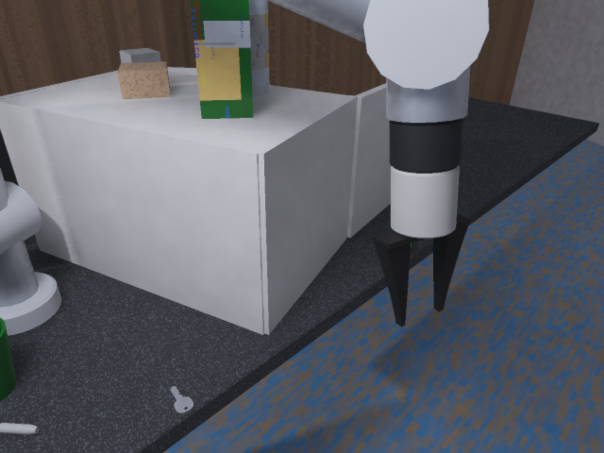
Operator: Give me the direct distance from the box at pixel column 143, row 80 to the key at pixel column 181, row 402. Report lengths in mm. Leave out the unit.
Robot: 454
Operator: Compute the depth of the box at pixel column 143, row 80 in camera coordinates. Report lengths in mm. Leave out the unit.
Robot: 669
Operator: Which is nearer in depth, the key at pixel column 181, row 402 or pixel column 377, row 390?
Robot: key at pixel column 181, row 402
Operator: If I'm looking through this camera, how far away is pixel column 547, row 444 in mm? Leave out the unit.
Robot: 1199
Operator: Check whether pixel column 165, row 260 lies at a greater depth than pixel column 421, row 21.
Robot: Yes
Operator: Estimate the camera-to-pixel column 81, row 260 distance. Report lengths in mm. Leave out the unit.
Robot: 741
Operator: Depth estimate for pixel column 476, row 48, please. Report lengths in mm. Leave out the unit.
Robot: 300
